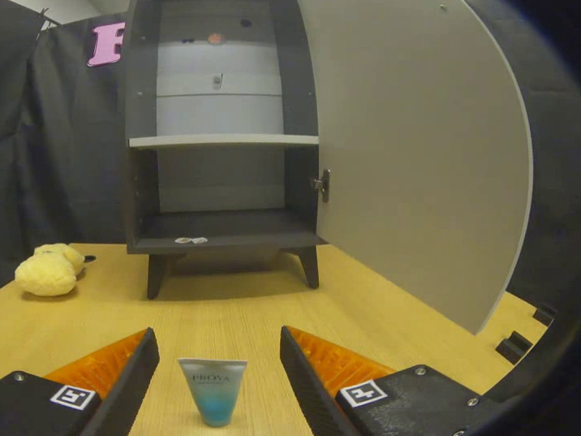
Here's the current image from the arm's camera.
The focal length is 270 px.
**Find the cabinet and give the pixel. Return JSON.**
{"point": [219, 119]}

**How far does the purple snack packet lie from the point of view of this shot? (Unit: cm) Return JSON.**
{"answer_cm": null}

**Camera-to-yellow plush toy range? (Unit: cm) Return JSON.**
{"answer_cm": 32.7}

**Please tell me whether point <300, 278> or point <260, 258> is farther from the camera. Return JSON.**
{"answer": "point <260, 258>"}

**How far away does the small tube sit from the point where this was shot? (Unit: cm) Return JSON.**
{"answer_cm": 15.5}

